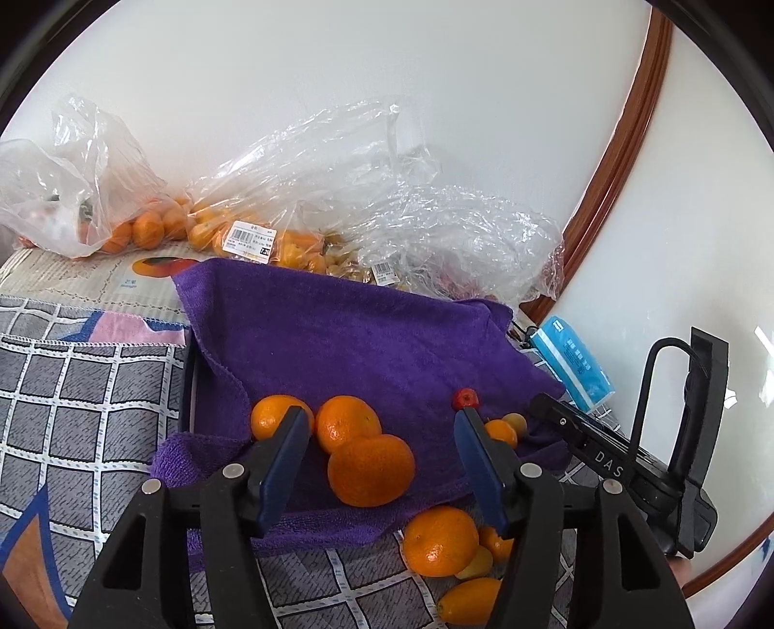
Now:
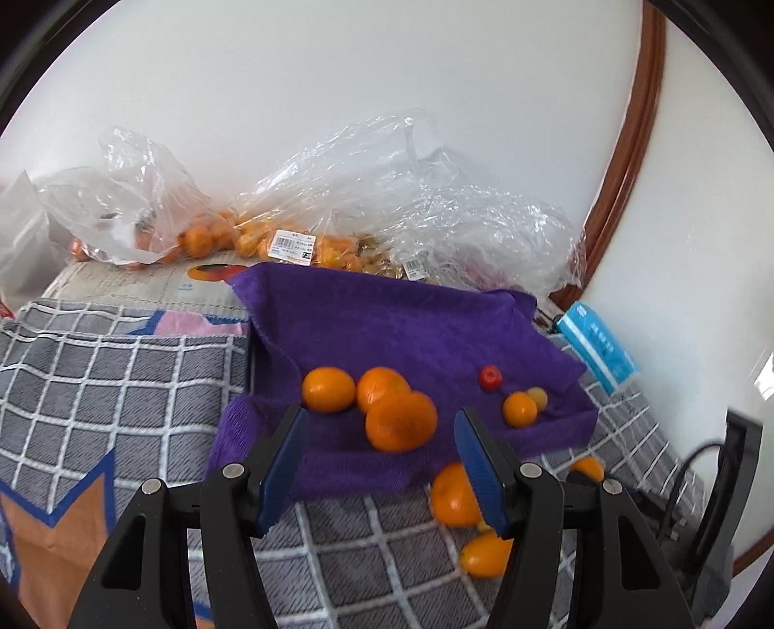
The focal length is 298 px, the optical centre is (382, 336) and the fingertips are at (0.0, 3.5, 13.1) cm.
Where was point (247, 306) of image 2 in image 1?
[190, 312]
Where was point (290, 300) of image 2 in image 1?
[242, 304]
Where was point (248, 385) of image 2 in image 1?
[187, 417]
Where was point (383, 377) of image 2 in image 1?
[347, 407]
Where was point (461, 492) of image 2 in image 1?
[439, 541]
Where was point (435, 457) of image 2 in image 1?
[409, 507]
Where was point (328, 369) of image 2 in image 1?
[281, 397]
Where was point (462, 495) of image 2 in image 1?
[440, 546]
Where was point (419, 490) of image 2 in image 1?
[389, 538]
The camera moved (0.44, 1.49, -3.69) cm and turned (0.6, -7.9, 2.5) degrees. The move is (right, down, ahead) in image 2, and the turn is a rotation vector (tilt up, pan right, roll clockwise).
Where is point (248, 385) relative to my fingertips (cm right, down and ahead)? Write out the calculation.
Match in image 1: (187, 417)
Lens distortion: too large to triangulate
Estimated depth ≈ 16.8 cm
Right of the camera ≈ -8.2 cm
Down from the camera ≈ 3.0 cm
From the fingertips = (right, down, depth) - fingertips = (-8.2, 3.0, 16.8) - (0.0, 3.5, 13.1) = (-8.2, -0.5, 3.7) cm
Is that point where the fingertips would close? no
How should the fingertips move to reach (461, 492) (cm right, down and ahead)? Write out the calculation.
Match in image 1: (439, 541)
Lens distortion: too large to triangulate
Estimated depth ≈ 14.9 cm
Right of the camera ≈ 4.5 cm
Down from the camera ≈ 8.9 cm
From the fingertips = (right, down, depth) - fingertips = (4.5, 8.9, 14.9) - (0.0, 3.5, 13.1) = (4.5, 5.4, 1.8) cm
Is that point where the fingertips would close? no
